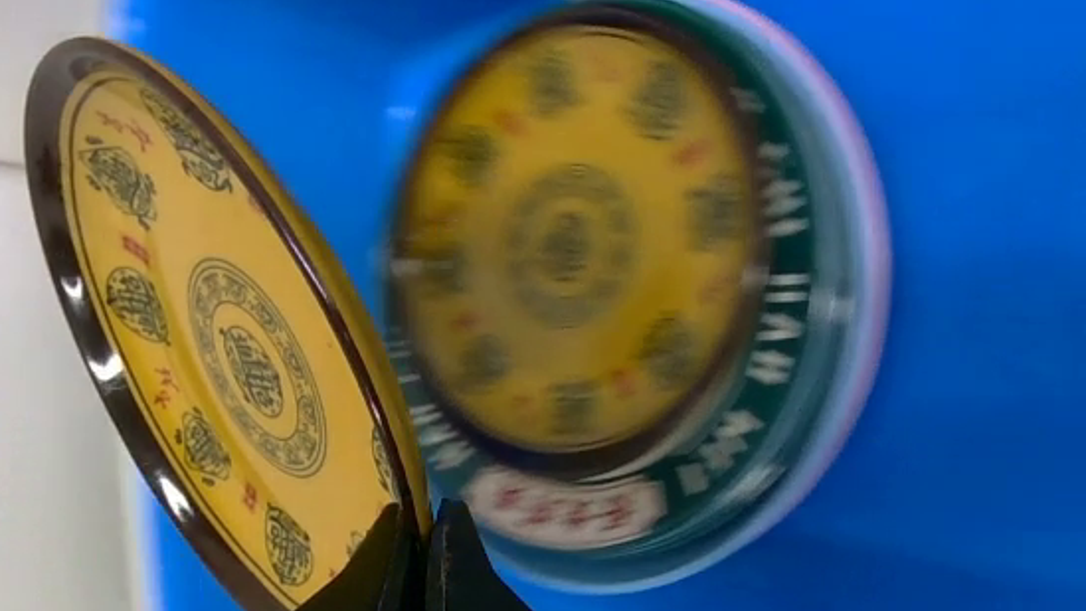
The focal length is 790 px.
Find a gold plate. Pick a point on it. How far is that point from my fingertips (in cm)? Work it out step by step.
Where the fingertips would meet: at (429, 518), depth: about 14.9 cm
Gold plate: at (578, 248), depth: about 26.0 cm
Forward = object depth - fingertip depth = 26.0 - 14.9 = 11.1 cm
Right of the fingertips: about 4.6 cm
Down from the fingertips: about -7.5 cm
Total distance = sqrt(forward^2 + right^2 + down^2) = sqrt(11.1^2 + 4.6^2 + (-7.5)^2) = 14.2 cm
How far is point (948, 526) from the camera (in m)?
0.217
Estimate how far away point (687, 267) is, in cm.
23.0
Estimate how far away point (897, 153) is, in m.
0.218
